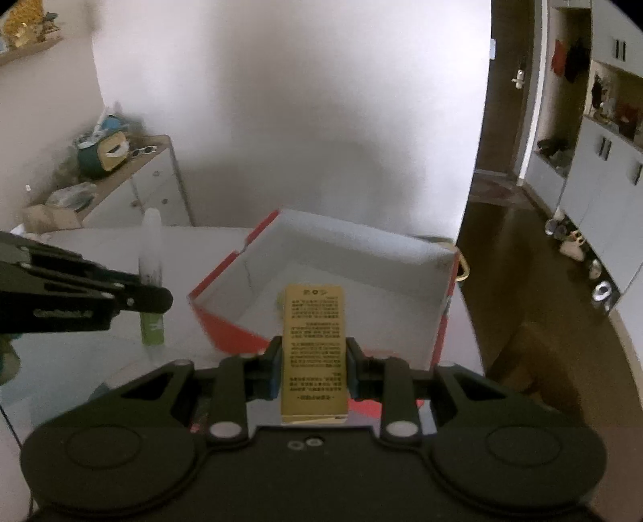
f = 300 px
| yellow carton pixel | (314, 341) |
| depth at the spot at (173, 210) | 1.179 m |
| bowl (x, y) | not in the image |
| the spot at (554, 137) to the spot at (396, 178) dist | 2.143 m |
| depth to the red box at (237, 333) | 0.297 m |
